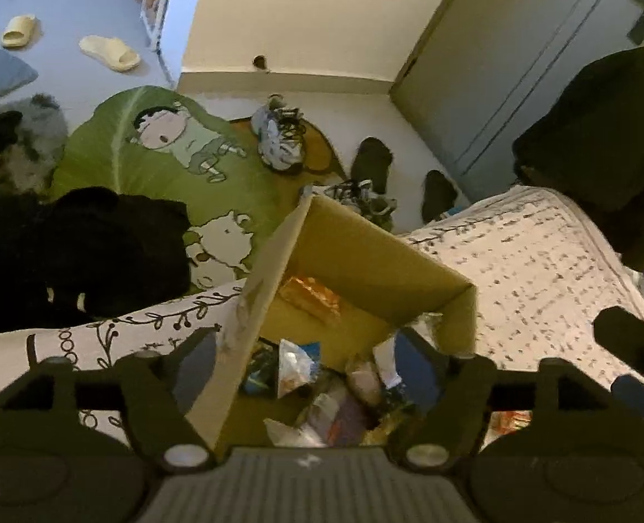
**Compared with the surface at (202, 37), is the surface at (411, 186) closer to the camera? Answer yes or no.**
No

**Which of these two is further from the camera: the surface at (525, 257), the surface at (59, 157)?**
surface at (59, 157)

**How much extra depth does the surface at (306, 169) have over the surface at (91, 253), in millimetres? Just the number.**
478

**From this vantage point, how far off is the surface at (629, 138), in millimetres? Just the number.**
557

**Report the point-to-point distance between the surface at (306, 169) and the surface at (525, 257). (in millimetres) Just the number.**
750

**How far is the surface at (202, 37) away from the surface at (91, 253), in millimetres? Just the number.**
731

